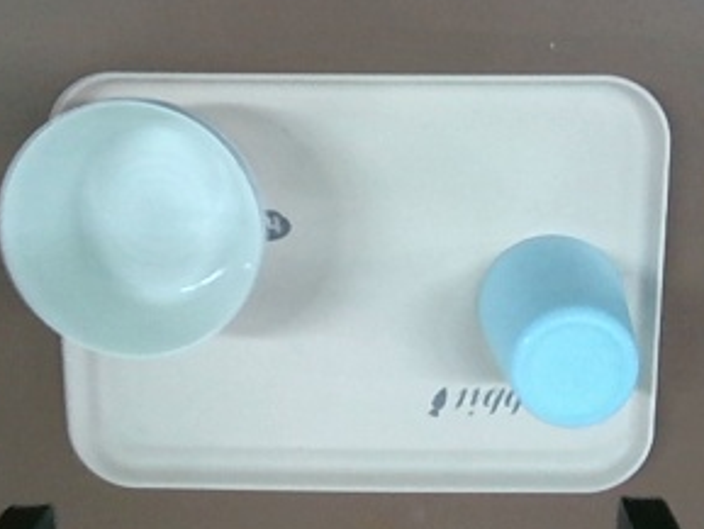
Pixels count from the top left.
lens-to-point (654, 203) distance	465 millimetres.
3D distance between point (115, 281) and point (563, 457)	249 millimetres.
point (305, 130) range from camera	466 millimetres.
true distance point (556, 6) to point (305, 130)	137 millimetres.
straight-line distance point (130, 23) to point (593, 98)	230 millimetres.
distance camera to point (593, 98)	452 millimetres.
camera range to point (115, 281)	472 millimetres.
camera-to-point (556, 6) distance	442 millimetres.
